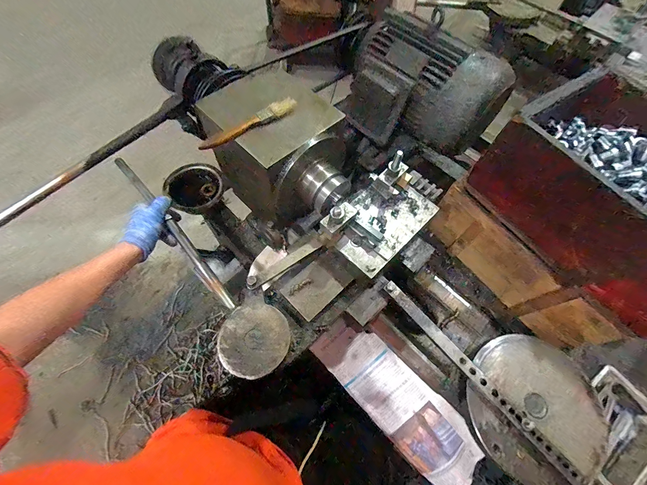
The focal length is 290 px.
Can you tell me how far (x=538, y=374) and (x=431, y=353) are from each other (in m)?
0.149

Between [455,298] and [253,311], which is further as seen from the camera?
[455,298]

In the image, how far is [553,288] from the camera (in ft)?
1.589

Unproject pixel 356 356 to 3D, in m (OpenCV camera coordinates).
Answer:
(0.062, 0.213, 0.535)

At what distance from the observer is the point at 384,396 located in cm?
51.2

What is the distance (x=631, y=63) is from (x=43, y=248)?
5.184 feet

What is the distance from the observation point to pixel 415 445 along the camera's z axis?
486 millimetres

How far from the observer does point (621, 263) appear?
1.267 feet

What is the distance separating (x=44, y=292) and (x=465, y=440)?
66.7cm

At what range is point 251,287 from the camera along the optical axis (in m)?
0.430

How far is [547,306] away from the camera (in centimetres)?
51.7

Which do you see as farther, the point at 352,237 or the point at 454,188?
the point at 454,188

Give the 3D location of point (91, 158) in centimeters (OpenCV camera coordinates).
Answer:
(-39.0, -14.1, 48.1)

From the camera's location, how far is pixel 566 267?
1.467 ft

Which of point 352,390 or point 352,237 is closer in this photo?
point 352,237

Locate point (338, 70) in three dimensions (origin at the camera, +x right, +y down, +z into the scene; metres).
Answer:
(0.035, -0.414, 0.691)

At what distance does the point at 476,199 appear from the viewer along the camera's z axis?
0.525 m

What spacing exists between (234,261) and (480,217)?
540 mm

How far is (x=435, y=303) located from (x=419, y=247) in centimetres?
10.1

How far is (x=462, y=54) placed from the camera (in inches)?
21.51

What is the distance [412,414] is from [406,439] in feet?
0.144

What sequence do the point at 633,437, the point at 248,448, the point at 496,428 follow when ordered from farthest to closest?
the point at 633,437 → the point at 248,448 → the point at 496,428

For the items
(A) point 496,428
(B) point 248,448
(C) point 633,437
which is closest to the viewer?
(A) point 496,428
